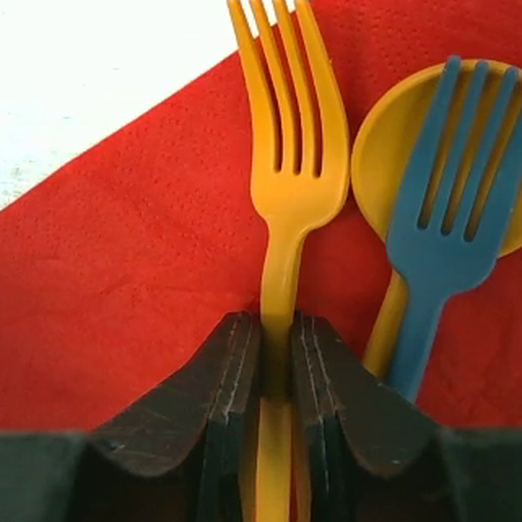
Left or right: which direction should I push the blue fork at (441, 259) to close its gap with the photo's centre line?
Left

If this photo were rotated 180 degrees, which would then sit nearer the top edge, the blue fork at (441, 259) or the orange-yellow fork at (290, 129)?
The blue fork

In a horizontally mirrored copy of this shot, the blue fork at (441, 259) sits on which side of the orange-yellow fork at (290, 129), left or right?
Left

